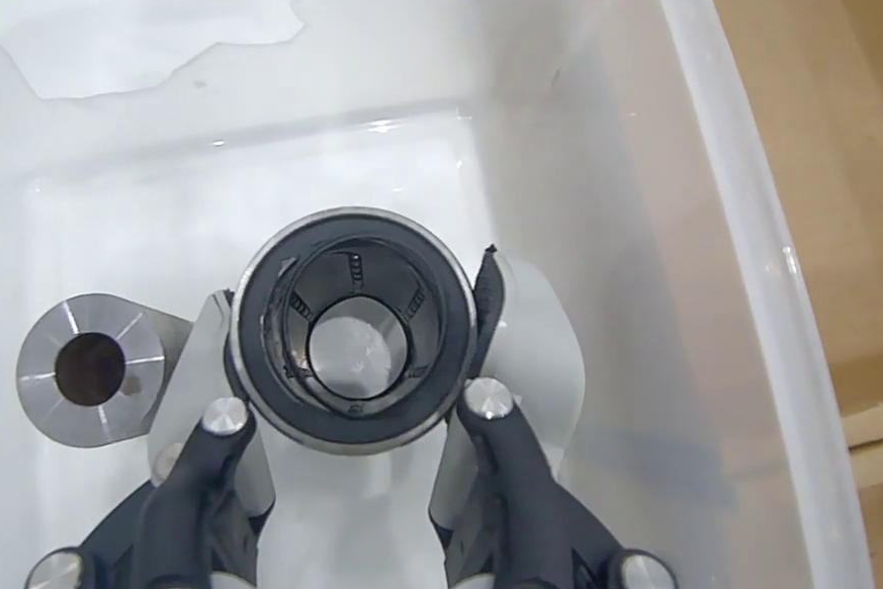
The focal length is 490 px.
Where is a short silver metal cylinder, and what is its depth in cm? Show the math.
Location: (96, 359)
Opposite edges: (69, 446), (119, 297)
Apparent size = √((119 - 69)² + (446 - 297)²) = 157 px
Actual size ≈ 3.8 cm
Distance from the camera = focal length · actual size / apparent size = 490 · 3.8 / 157 = 11.9 cm
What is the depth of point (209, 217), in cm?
17.8
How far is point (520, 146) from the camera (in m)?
0.16
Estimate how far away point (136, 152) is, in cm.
17.8
